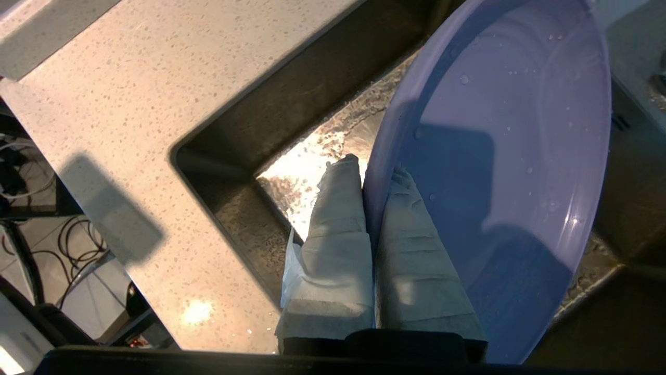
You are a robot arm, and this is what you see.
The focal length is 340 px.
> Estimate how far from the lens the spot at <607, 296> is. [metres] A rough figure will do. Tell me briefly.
Close to 0.49 m.
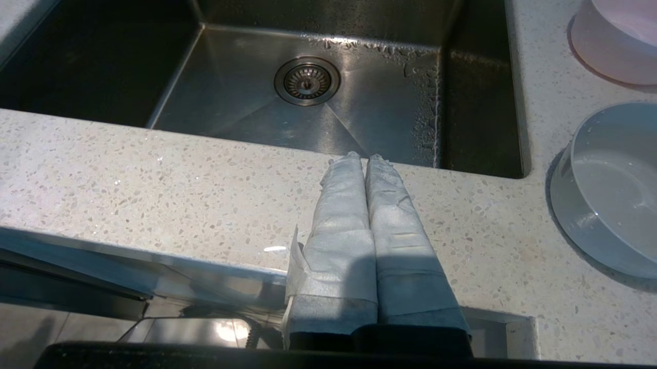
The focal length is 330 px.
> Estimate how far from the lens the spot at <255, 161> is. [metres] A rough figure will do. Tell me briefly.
Close to 0.25 m.
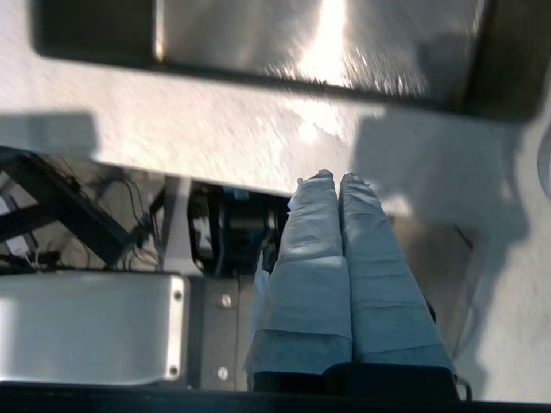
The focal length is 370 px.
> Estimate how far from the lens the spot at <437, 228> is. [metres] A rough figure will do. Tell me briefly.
Close to 0.36 m.
